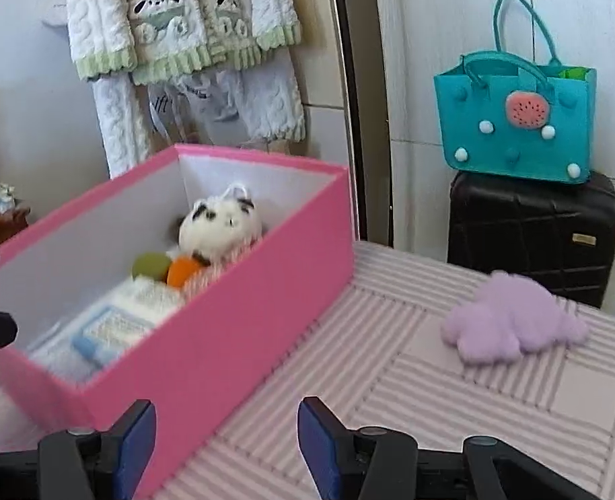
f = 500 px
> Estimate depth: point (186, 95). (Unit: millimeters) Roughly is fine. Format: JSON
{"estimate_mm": 1616}
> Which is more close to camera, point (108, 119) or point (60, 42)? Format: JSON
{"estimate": "point (108, 119)"}
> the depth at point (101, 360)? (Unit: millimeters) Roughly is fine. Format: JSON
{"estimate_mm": 348}
